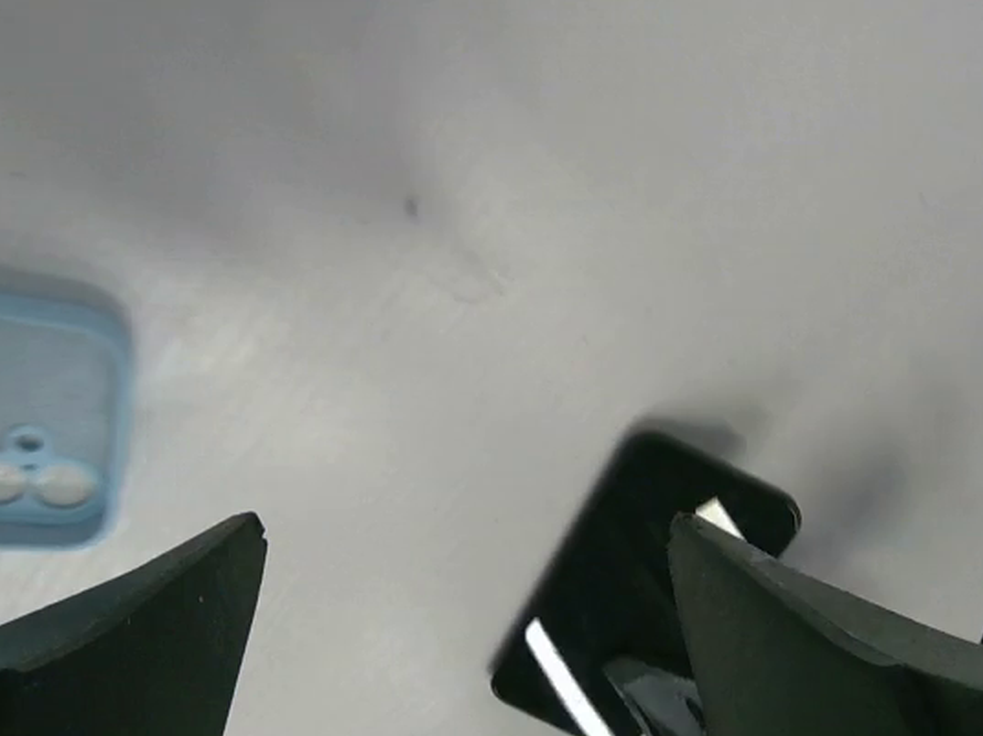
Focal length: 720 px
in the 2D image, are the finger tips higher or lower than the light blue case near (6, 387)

Lower.

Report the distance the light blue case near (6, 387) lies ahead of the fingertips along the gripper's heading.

About 4.9 cm.

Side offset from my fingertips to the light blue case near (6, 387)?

12.1 cm to the left.

